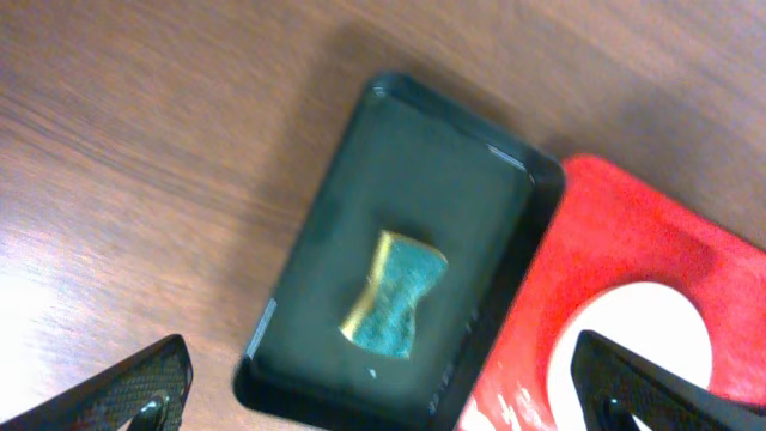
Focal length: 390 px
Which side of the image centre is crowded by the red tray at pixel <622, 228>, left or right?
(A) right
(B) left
(A) right
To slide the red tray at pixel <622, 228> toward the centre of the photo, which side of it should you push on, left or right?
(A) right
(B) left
(A) right
